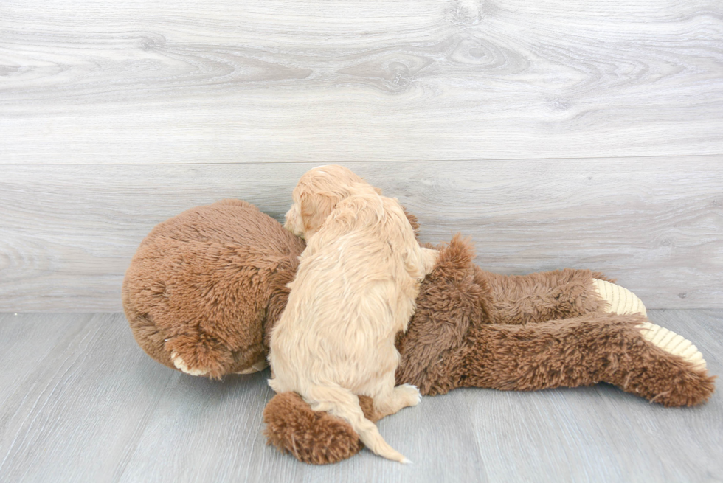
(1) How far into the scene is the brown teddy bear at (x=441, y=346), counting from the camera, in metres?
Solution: 0.767 m
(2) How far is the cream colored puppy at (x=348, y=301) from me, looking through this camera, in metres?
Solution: 0.688 m
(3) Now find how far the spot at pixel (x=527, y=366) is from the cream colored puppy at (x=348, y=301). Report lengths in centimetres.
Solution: 23.0 cm
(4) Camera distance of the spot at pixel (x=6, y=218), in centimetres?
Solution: 93.3 cm
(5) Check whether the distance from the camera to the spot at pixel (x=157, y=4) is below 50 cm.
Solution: Nope
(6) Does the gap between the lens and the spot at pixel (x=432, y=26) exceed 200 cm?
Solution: Nope
